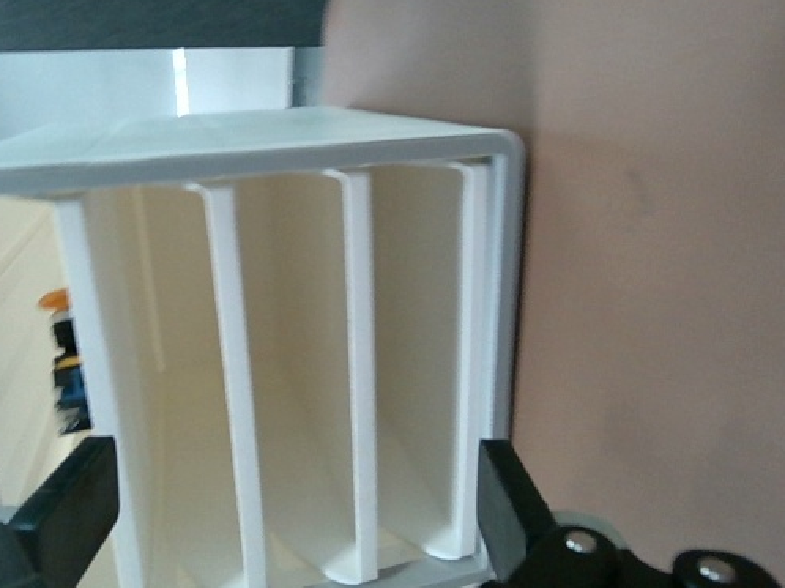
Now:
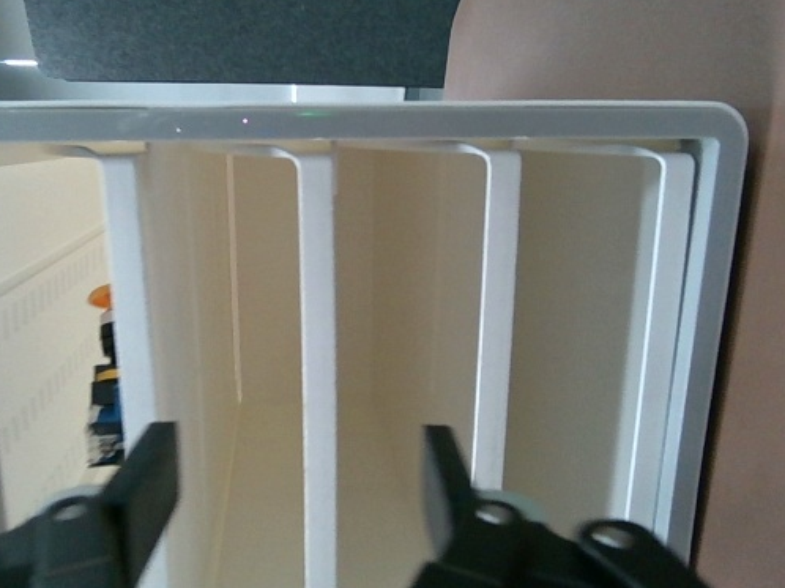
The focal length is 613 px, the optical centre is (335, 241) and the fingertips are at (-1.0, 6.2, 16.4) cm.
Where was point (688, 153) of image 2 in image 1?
[486, 164]
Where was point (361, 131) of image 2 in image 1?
[252, 168]
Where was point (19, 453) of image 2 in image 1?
out of view
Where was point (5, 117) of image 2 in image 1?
out of view
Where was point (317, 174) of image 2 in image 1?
[222, 200]
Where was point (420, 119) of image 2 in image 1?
[294, 156]
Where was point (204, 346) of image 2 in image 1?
[135, 325]
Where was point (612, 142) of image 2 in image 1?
[433, 160]
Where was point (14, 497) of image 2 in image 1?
out of view
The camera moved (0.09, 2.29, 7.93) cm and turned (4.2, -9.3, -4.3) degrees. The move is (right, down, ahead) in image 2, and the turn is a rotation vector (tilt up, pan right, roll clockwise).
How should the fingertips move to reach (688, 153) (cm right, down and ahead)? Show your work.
Same point in image 1: (486, 164)
Lens distortion: small
With the camera's turn undone = (486, 164) rotated by (-4.2, 9.3, 4.3) degrees = (600, 222)
Disparity in x = 600 - 688 = -88 px
Pixels from centre = 600 - 335 = 265 px
Depth = (focal length * move right - pixels from centre * move ahead) / disparity = (613 * 0.09 - 265 * 7.93) / (-88) = (55.17 - 2101.45) / (-88) = -2046.28 / (-88) = 23.3 cm
Right of the camera ~ 13.6 cm
Down from the camera ~ -3.4 cm
Offset = (right, down, depth) - fingertips = (13.6, -3.4, 23.3) - (-1.0, 6.2, 16.4) = (14.6, -9.6, 6.9) cm
Between the fingers? no
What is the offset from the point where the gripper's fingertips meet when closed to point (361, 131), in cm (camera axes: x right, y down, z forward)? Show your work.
Same point in image 1: (252, 168)
Lens distortion: small
With the camera's turn undone = (252, 168) rotated by (-4.2, 9.3, 4.3) degrees = (356, 212)
Disparity in y = 212 - 131 = 81 px
Pixels from centre = 212 - 241 = -29 px
Depth = (focal length * move down - pixels from centre * move ahead) / disparity = (613 * 2.29 - (-29) * 7.93) / 81 = (1403.77 - (-229.97)) / 81 = 1633.74 / 81 = 20.2 cm
Right of the camera = (x - centre x) * depth / focal length = (361 - 335) * 20.2 / 613 = 0.9 cm
Down from the camera = (y - centre y) * depth / focal length = (131 - 241) * 20.2 / 613 = -3.6 cm
Offset = (right, down, depth) - fingertips = (0.9, -3.6, 20.2) - (-1.0, 6.2, 16.4) = (1.9, -9.8, 3.8) cm
Between the fingers? no
